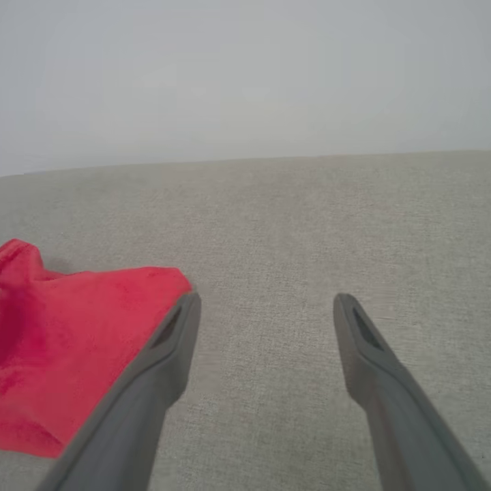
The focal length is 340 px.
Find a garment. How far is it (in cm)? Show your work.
Position in the image: (71, 322)
Endpoints: (12, 450), (44, 268)
Size in the image = √((44 − 12)² + (450 − 268)²) = 185 px
Real size ≈ 13.8 cm
Depth = focal length × real size / size in the image = 340 × 13.8 / 185 = 25.4 cm
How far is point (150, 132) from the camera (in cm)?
68.2
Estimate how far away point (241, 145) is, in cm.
65.8
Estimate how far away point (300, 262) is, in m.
0.29
